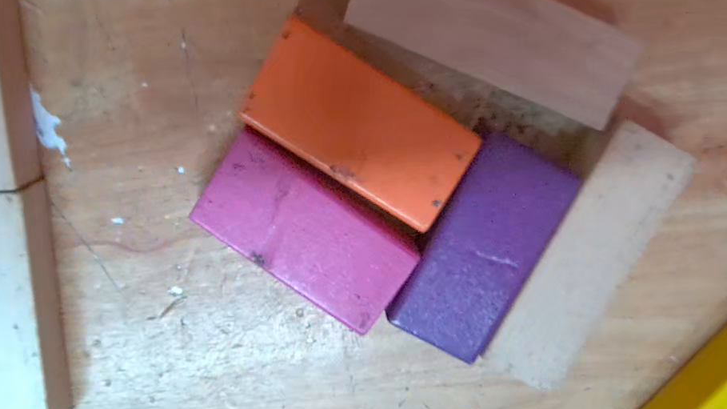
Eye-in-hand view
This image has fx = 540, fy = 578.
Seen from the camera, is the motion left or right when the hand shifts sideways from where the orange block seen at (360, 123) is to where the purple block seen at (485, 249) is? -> Right
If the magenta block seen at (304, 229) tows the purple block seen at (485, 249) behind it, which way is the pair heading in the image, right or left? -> Left
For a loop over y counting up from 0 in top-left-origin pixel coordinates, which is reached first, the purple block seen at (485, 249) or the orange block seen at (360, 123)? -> The orange block
